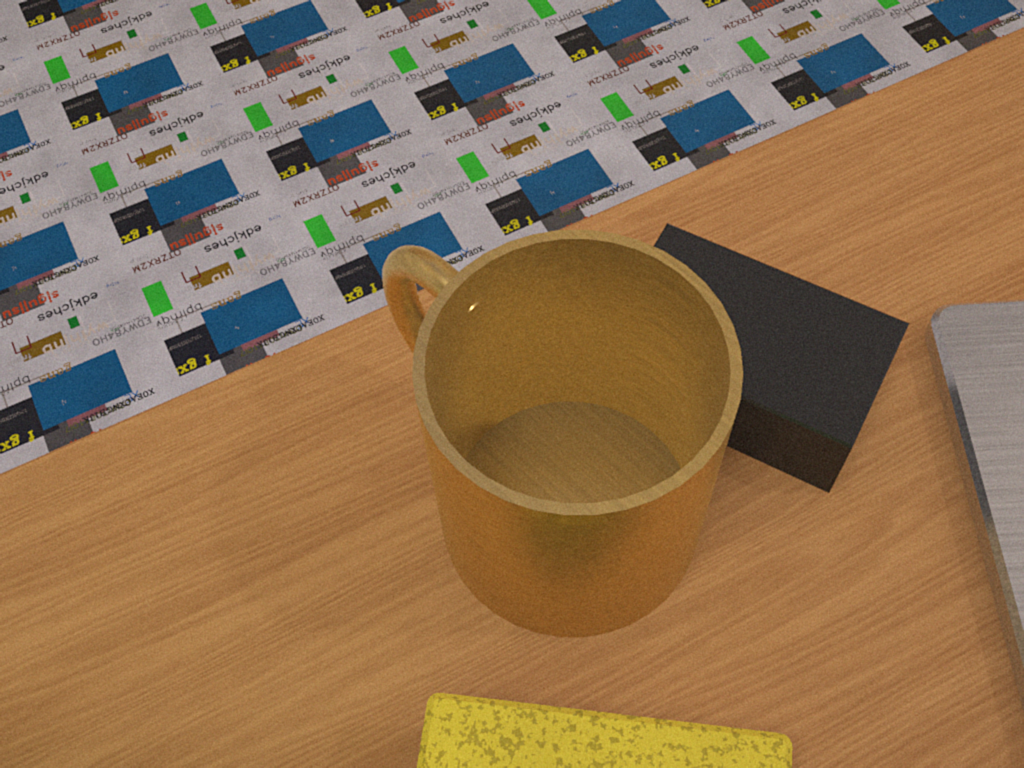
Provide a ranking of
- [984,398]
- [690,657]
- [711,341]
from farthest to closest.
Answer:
1. [984,398]
2. [690,657]
3. [711,341]

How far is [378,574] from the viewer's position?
1.193ft

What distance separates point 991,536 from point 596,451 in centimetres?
12.2

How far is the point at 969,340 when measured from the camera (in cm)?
38.5

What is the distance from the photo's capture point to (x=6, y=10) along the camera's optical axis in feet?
4.51

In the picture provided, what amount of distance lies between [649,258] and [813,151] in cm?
16.5

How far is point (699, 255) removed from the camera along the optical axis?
0.38 meters

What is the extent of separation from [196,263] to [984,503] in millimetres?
965

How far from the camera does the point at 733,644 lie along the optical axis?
1.148 feet

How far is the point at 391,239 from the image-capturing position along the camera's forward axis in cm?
119.7

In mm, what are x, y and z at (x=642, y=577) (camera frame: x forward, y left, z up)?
(319, -36, -53)

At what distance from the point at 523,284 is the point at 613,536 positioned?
7.8 cm

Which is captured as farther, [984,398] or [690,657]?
[984,398]

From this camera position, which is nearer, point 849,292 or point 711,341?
point 711,341

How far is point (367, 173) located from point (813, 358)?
3.083 ft

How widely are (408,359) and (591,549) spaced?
134mm

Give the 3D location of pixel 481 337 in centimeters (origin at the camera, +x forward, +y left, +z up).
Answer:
(33.3, 0.9, 1.3)

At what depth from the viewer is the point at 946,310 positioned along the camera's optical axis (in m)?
0.39

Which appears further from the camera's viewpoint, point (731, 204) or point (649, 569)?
point (731, 204)

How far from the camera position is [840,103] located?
4.165 feet

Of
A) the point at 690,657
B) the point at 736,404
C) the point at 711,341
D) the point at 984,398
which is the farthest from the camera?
the point at 984,398

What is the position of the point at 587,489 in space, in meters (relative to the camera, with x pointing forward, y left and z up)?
(0.371, -0.024, -0.033)

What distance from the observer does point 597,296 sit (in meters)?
0.33
